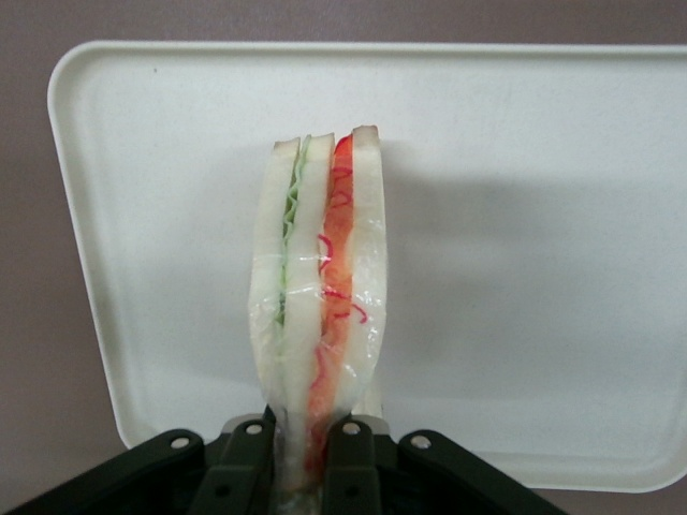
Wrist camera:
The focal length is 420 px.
> Measure the sandwich at pixel (320, 311) to the point at (432, 40), straight line.
15.0 centimeters
> Measure the point at (46, 366) to the point at (658, 111), straight line.
39.2 centimeters
> Measure the point at (490, 474) to the point at (203, 304), straight line.
20.1 centimeters
> Measure the point at (63, 296) to the point at (631, 313), straight line.
34.5 centimeters
> How far is the sandwich at pixel (320, 311) from me, looking through this camera?
13.2 centimeters
> Out of the point at (432, 40) and the point at (631, 313), which one is the farther away?
the point at (631, 313)
> Quick one: depth of the point at (46, 366)?
27.9 centimeters
> Is it the point at (490, 474) or the point at (658, 111) that's closer to the camera?
the point at (490, 474)
